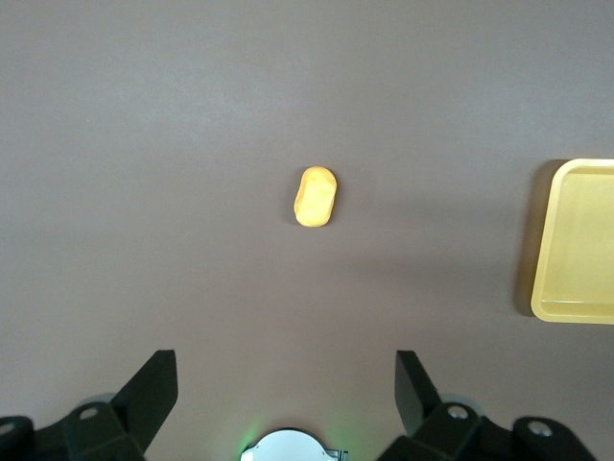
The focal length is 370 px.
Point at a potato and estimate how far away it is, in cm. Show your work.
Location: (316, 198)
Endpoints: (308, 227), (322, 167)
Size in the image = √((322 − 308)² + (227 − 167)²) = 62 px
True size ≈ 9.4 cm
Distance from the camera = focal length × true size ÷ size in the image = 370 × 9.4 ÷ 62 = 56.1 cm
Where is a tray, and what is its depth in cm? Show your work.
Location: (576, 241)
Endpoints: (572, 160), (572, 322)
Size in the image = 322 − 160 = 162 px
True size ≈ 26.3 cm
Distance from the camera = focal length × true size ÷ size in the image = 370 × 26.3 ÷ 162 = 60.1 cm
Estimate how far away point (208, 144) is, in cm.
59.7
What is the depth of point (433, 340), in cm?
64.9
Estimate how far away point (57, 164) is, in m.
0.62
